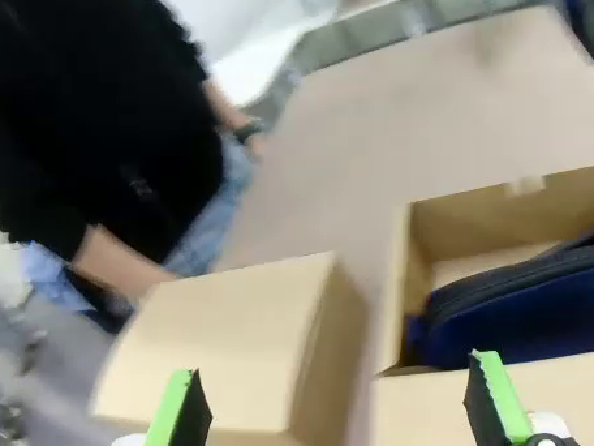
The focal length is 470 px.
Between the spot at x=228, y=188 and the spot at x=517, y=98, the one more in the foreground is the spot at x=517, y=98.
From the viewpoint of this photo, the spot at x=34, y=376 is 198.4 cm away.
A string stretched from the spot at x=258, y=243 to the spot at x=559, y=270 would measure 42.9 cm.
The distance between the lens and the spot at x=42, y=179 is 56.3 cm.
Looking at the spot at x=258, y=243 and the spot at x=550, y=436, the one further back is the spot at x=258, y=243.
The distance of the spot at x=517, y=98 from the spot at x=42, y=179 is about 66.3 cm.
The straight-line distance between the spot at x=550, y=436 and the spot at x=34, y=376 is 242.8 cm.
